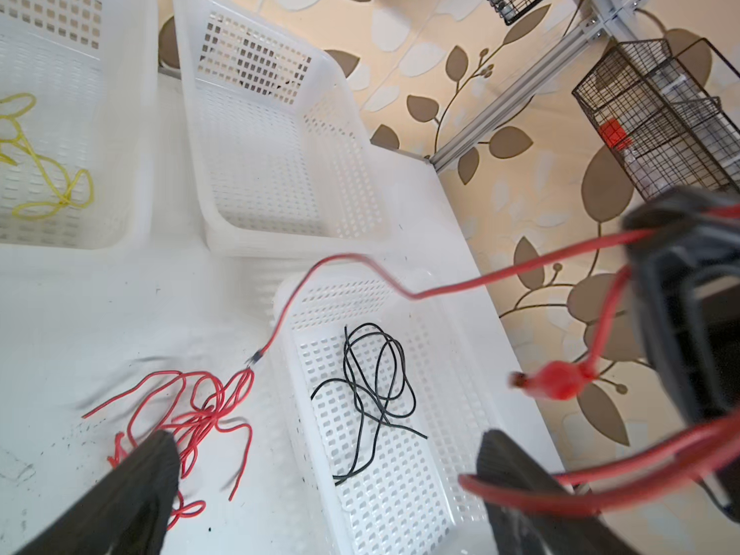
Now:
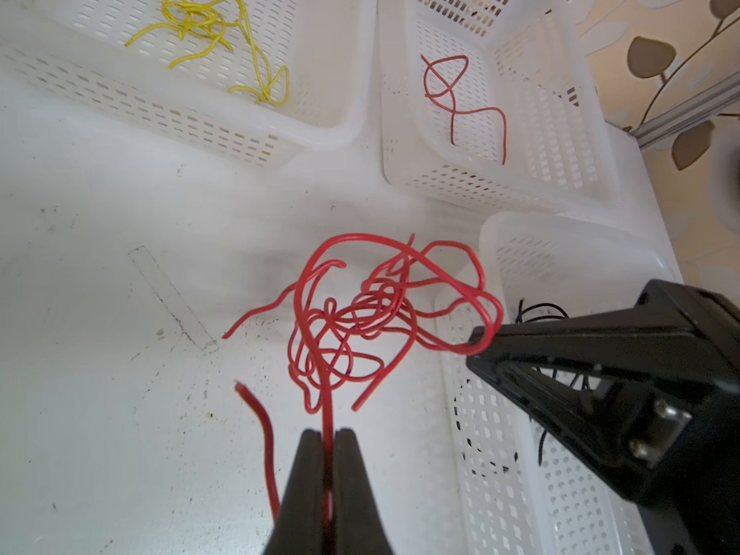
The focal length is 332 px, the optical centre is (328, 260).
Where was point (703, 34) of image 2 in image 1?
[450, 91]
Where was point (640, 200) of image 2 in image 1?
[440, 213]
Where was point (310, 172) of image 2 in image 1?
[128, 262]
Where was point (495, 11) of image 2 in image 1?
[296, 84]
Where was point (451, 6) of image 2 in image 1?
[257, 83]
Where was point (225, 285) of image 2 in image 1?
[37, 404]
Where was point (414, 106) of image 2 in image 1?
[202, 204]
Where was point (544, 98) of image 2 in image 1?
[342, 156]
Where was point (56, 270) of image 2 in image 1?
out of view
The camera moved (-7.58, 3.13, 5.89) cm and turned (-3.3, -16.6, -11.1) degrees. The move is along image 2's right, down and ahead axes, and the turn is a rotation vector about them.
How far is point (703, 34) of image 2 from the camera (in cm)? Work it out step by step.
Same point in image 1: (450, 91)
Lens distortion: small, but non-square pixels can throw off triangulation
Depth by eye ≈ 51.6 cm
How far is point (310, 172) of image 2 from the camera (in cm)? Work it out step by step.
Same point in image 1: (128, 262)
Lens distortion: small
Corrected for the turn = (128, 262) rotated by (3.3, 16.6, 11.1) degrees = (246, 218)
Shift in x = 246 − 310 = -64 px
Pixels from centre = 246 − 328 = -82 px
Depth = (focal length × move right − pixels from centre × move ahead) ÷ shift = (332 × (-7.58) − (-82) × 5.89) ÷ (-64) = (-2516.56 − (-482.98)) ÷ (-64) = -2033.58 ÷ (-64) = 31.8 cm
